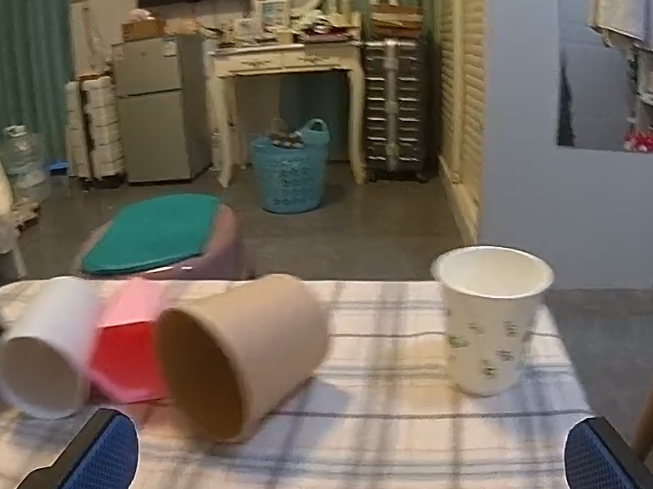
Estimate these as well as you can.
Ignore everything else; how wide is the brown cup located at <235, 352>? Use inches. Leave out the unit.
2.9
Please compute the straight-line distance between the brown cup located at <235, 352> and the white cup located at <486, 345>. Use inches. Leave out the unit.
5.9
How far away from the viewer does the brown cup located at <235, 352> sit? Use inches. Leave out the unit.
10.2
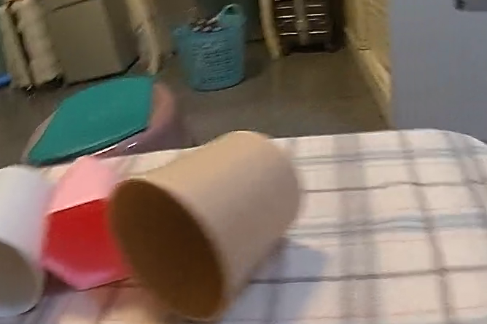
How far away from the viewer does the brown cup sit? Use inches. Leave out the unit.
8.5
